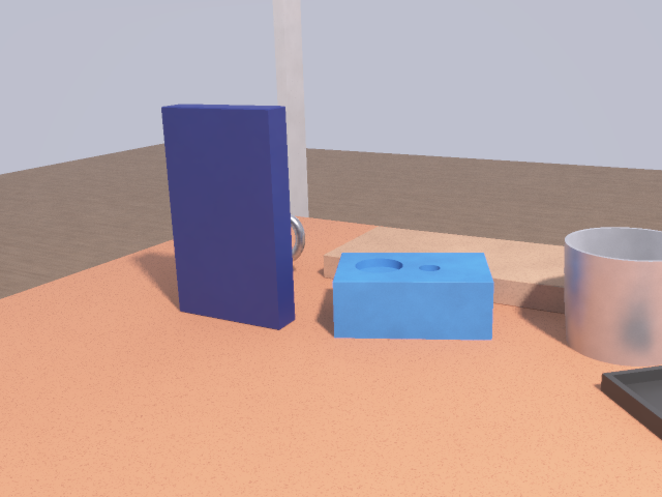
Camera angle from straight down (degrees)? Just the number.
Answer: 74
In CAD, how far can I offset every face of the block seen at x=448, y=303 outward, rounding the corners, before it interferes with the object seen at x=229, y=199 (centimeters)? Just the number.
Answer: 4
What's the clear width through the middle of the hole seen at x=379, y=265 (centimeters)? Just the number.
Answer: 4
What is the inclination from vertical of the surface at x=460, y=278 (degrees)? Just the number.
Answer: 88
